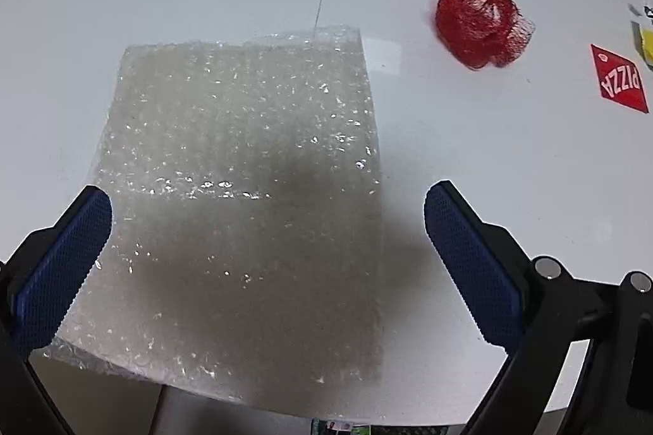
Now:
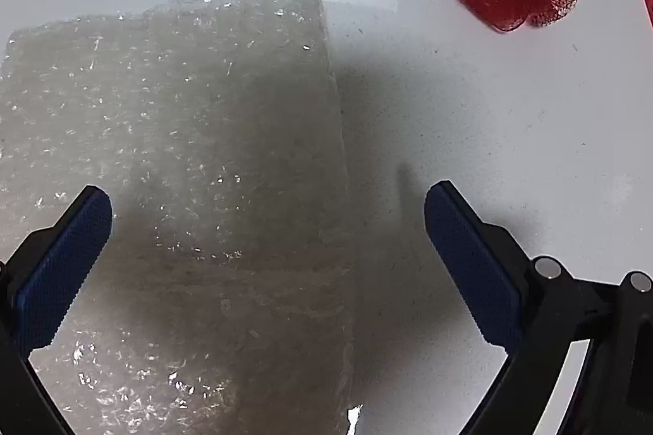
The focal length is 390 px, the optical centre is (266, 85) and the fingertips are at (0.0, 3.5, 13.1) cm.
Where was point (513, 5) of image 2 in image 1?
[480, 51]
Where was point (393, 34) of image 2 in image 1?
[396, 75]
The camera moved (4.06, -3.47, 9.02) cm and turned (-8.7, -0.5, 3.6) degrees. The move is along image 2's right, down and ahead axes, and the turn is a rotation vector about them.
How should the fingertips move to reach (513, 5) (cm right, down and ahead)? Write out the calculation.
In image 1: (480, 51)
Lens distortion: too large to triangulate
Depth ≈ 14.3 cm
Right of the camera ≈ 10.8 cm
Down from the camera ≈ -3.5 cm
From the fingertips = (right, down, depth) − fingertips = (10.8, -3.5, 14.3) − (0.0, 3.5, 13.1) = (10.8, -7.0, 1.2) cm
Would closing now pinch that exact spot? no
